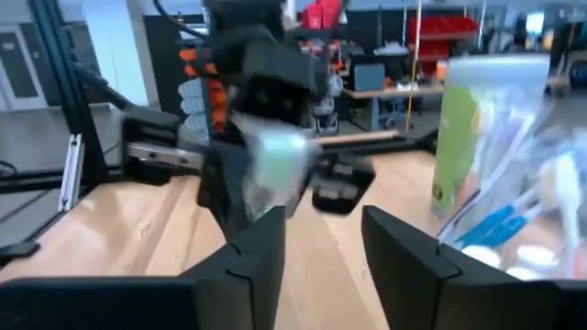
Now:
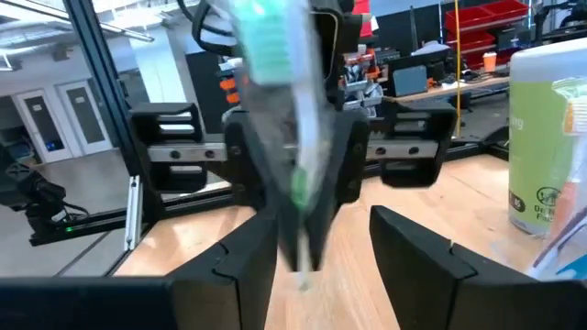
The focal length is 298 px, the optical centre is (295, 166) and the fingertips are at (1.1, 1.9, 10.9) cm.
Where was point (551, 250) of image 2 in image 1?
[449, 225]
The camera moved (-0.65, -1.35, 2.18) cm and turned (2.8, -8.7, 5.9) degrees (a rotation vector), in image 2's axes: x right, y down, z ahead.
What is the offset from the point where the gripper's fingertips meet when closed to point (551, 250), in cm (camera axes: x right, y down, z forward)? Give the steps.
In image 1: (449, 225)
Lens distortion: small, but the point shifts too little to triangulate reliably
Estimated depth ≈ 21.8 cm
Right of the camera ≈ 19.1 cm
Down from the camera ≈ 6.3 cm
Offset = (right, down, depth) − fingertips = (19.1, 6.3, 21.8) − (1.1, 1.9, 10.9) = (18.0, 4.4, 10.9) cm
Between the fingers? no
